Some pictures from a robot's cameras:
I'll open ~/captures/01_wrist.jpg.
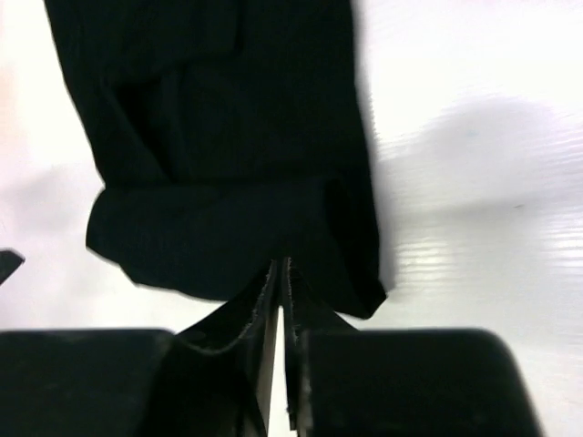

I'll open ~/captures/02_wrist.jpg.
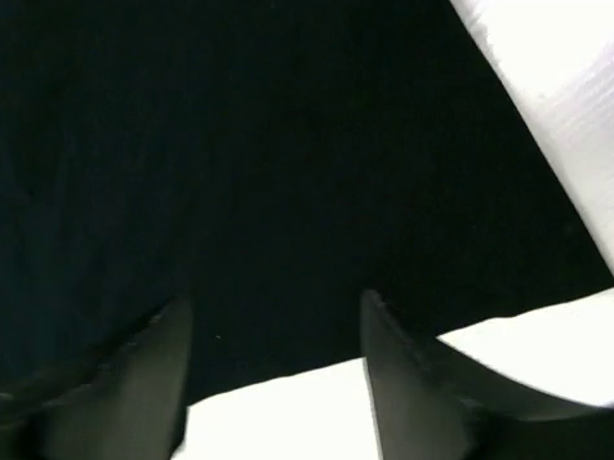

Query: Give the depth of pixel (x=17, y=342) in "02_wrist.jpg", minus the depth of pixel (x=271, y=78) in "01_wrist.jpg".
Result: 186 mm
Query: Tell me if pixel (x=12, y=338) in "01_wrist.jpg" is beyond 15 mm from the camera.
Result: yep
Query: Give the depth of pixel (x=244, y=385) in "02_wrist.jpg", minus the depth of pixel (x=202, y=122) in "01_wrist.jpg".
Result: 56 mm
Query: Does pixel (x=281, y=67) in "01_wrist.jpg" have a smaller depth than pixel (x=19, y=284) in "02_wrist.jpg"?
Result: yep
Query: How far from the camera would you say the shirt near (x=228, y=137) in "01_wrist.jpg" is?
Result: 252 mm
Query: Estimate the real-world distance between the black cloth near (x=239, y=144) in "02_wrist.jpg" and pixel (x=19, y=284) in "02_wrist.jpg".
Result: 238 mm
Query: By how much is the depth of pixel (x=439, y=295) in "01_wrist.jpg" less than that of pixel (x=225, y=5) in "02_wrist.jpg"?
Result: 41 mm
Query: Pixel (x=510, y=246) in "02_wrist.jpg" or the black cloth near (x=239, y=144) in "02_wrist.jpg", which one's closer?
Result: pixel (x=510, y=246) in "02_wrist.jpg"
